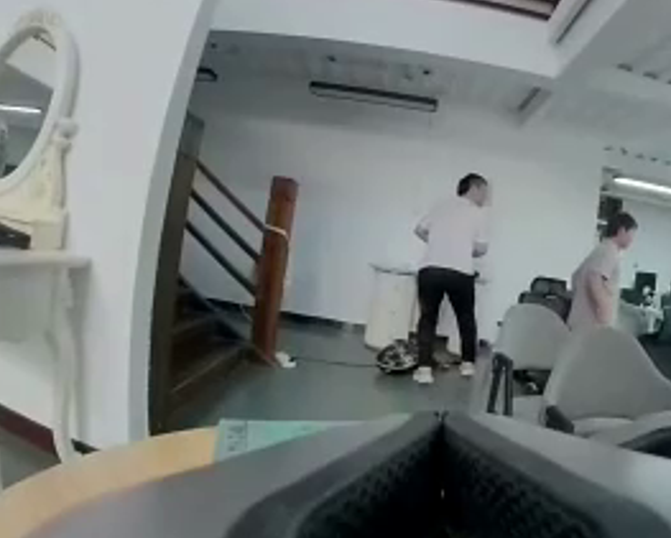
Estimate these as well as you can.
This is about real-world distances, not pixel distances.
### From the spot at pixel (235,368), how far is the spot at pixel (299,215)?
1.72 m

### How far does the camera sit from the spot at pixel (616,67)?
2.10 m

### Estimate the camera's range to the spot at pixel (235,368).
2.56 m

